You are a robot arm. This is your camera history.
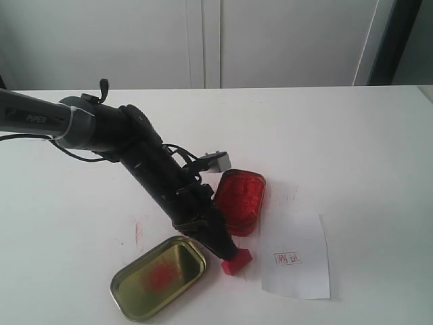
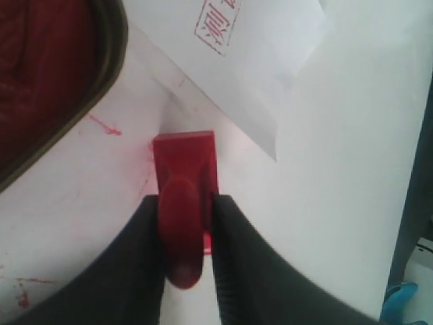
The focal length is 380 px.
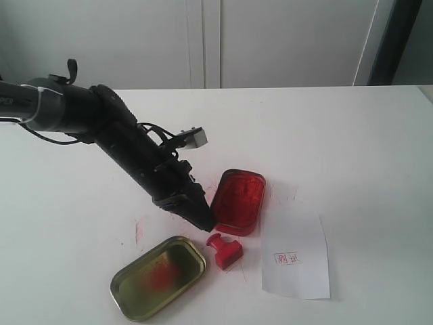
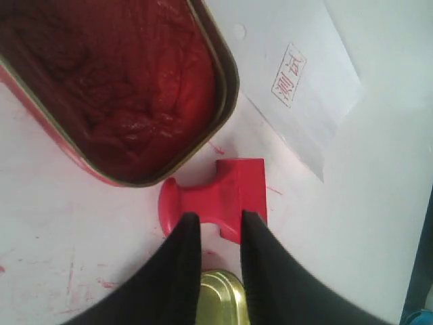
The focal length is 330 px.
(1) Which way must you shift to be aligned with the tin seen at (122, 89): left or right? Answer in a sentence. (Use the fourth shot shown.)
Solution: Relative to the end effector, the tin seen at (122, 89) falls on the left.
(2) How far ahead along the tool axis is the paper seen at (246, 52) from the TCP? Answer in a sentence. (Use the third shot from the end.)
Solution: Only counting the approach direction, the paper seen at (246, 52) is forward of the fingertip plane by 7.7 cm.
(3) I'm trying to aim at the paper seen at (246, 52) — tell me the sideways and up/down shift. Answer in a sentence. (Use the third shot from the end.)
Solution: To center the paper seen at (246, 52) on the tool axis, the gripper moves 2.8 cm to the right and 3.8 cm up.
